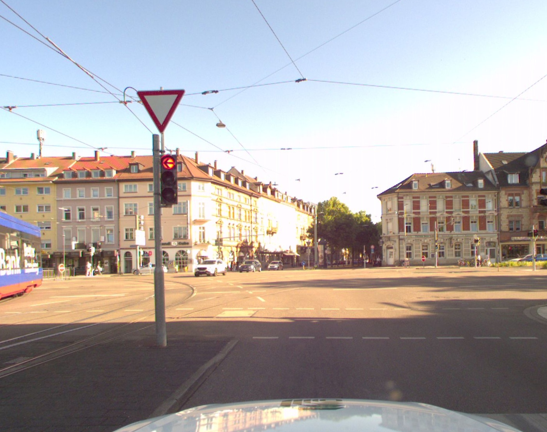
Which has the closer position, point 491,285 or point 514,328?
point 514,328

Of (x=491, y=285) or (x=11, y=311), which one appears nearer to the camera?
(x=11, y=311)

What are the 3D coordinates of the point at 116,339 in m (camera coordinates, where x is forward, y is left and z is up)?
(6.96, 2.84, -2.24)

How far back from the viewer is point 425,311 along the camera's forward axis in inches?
380

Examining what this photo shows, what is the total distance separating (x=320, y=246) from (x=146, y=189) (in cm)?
2913

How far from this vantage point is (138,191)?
200ft

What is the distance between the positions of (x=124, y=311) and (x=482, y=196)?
57514mm

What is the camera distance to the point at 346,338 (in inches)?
264

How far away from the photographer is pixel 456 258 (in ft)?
179

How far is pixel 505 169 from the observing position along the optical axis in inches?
2226

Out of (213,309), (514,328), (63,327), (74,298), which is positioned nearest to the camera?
(514,328)

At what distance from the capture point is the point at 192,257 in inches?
2324

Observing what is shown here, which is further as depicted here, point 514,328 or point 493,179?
point 493,179

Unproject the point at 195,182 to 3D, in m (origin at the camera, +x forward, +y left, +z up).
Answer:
(60.37, 11.73, 4.91)

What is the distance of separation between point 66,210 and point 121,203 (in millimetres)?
9540

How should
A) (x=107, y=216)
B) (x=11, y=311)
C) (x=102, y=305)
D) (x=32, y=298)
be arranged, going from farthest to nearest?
(x=107, y=216), (x=32, y=298), (x=102, y=305), (x=11, y=311)

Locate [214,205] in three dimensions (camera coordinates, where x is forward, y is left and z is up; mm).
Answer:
(62639, 9190, 1400)

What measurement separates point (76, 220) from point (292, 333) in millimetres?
62351

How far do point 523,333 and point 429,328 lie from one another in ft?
5.67

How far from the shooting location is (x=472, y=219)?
181ft

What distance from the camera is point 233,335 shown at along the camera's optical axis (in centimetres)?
712

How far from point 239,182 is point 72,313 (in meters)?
64.4

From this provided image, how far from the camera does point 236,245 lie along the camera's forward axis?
6807 centimetres
